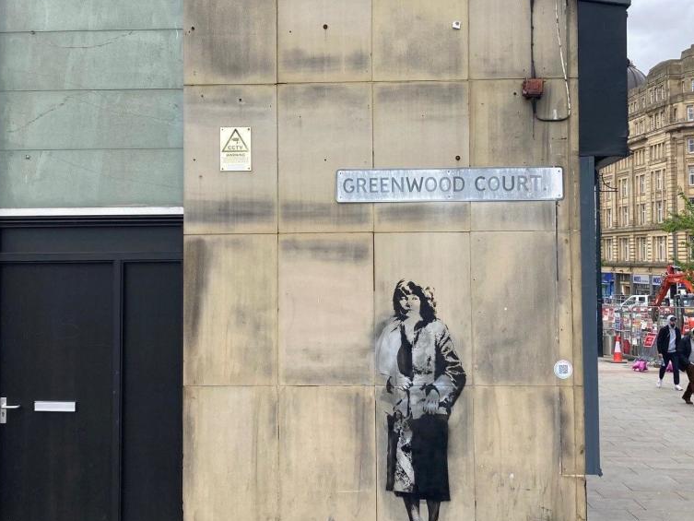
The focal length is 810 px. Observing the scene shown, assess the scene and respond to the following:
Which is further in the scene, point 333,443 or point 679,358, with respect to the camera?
point 679,358

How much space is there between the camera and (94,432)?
6.93 meters

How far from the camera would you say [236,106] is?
6.75 meters

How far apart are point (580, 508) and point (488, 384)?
1191 millimetres

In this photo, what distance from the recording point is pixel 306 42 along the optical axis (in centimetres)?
673

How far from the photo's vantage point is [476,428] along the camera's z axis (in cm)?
647

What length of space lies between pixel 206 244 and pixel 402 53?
2.25m

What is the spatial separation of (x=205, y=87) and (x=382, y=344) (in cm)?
257

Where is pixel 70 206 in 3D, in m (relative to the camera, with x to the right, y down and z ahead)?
(-2.36, -0.46, 6.97)

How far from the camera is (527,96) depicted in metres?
6.48

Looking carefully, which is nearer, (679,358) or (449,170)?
(449,170)

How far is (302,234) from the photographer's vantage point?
6662 mm

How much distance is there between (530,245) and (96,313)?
3.70 meters

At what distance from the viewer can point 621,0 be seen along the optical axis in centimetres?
668

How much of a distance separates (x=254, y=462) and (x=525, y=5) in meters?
4.31

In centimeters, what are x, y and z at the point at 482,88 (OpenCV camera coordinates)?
(111, -141, 662)

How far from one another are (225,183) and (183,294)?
979 millimetres

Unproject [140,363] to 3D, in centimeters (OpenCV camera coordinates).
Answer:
(-176, 88, 694)

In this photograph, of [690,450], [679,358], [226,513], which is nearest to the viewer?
[226,513]

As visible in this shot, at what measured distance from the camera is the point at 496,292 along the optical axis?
6527 millimetres

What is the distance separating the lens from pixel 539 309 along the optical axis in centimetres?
649

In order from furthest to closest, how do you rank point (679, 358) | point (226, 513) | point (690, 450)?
point (679, 358)
point (690, 450)
point (226, 513)

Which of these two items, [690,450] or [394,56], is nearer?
[394,56]
